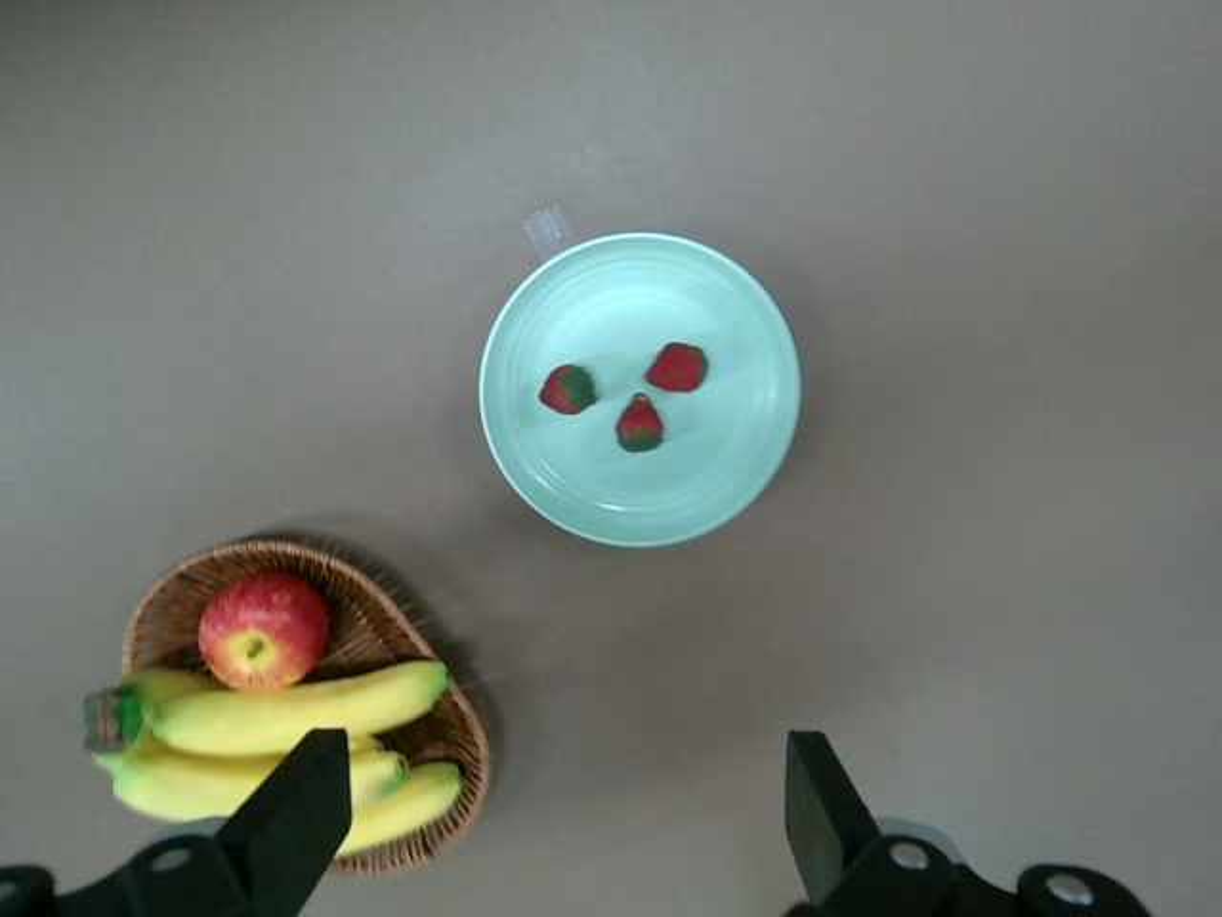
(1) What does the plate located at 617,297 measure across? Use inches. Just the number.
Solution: 7.8
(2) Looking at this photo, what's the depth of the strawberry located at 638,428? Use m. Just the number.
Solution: 0.459
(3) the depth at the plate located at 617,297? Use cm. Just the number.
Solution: 46.3
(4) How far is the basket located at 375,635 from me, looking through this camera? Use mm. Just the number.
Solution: 515
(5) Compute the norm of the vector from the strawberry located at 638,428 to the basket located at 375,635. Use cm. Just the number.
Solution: 23.7
